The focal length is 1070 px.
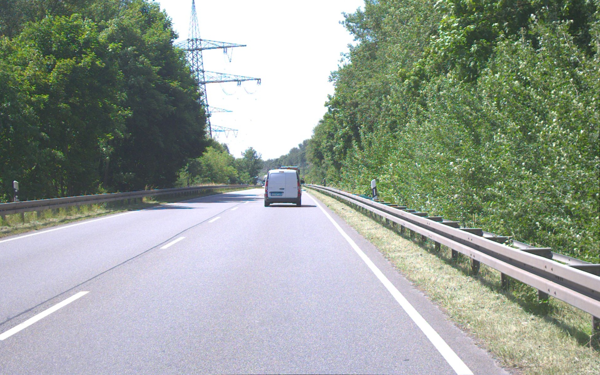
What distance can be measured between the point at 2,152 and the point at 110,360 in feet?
114

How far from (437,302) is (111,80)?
39.0 metres

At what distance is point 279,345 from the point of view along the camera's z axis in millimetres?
9519

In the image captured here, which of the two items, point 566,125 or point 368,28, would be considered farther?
point 368,28

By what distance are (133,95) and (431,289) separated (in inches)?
1909

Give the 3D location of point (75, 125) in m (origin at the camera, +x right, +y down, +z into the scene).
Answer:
(-10.18, -2.66, 49.00)

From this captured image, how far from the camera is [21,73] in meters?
42.6

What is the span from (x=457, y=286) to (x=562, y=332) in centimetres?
410

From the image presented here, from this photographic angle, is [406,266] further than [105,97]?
No

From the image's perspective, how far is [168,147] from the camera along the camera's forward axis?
77.0m

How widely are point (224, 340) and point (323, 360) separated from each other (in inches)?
52.4

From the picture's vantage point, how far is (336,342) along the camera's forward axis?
9625 millimetres

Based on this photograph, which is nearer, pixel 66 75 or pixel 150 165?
pixel 66 75

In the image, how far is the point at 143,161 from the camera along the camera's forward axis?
7106 centimetres

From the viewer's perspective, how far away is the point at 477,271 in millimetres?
14775

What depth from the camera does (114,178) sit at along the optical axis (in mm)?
62799

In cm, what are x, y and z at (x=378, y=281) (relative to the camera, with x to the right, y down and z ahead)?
(112, 135, 1486)

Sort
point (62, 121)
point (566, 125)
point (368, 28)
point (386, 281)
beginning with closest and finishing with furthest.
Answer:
point (386, 281) < point (566, 125) < point (62, 121) < point (368, 28)

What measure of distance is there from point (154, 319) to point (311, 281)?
414cm

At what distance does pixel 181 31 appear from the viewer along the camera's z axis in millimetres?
73237

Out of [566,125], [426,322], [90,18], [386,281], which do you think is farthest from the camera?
[90,18]

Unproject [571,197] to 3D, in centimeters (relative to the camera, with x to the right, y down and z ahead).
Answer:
(417, 21, 1632)

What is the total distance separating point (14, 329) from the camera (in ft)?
34.3
